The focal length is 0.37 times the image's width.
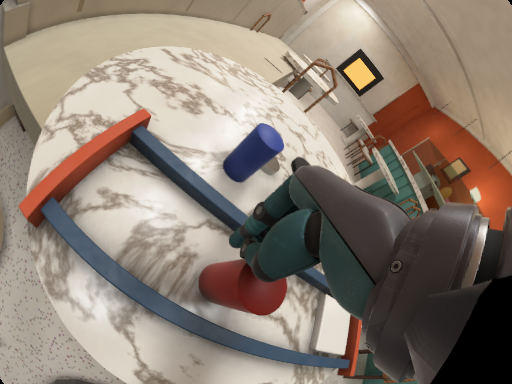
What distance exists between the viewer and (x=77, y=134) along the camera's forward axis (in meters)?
0.178

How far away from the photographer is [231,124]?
0.410 metres

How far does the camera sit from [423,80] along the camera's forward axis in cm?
371.6

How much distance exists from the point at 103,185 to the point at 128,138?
77 mm

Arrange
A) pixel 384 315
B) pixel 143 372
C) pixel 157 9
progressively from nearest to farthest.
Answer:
pixel 384 315 → pixel 143 372 → pixel 157 9

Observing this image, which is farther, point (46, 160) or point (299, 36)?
point (299, 36)

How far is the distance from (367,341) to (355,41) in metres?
6.633

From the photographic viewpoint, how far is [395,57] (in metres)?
3.776

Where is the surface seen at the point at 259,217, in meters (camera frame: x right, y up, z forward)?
(0.003, -0.019, 0.143)

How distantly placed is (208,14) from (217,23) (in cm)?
14.2

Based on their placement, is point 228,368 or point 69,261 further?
point 228,368

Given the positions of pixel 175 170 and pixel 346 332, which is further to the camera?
pixel 346 332

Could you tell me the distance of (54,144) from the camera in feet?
0.486

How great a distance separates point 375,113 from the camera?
5256 millimetres

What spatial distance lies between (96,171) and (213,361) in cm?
28.4

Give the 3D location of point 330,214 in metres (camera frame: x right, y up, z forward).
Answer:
(0.030, -0.009, 0.073)

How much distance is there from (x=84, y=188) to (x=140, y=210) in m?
0.082

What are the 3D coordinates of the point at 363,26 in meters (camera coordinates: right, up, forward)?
(3.247, 4.998, 3.552)

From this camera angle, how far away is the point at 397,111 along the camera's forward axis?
4.844 m

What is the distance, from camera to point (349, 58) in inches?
169.55

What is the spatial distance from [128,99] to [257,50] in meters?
1.541

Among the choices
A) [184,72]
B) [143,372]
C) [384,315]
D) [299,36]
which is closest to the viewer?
[384,315]

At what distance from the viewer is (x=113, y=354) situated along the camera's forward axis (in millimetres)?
107
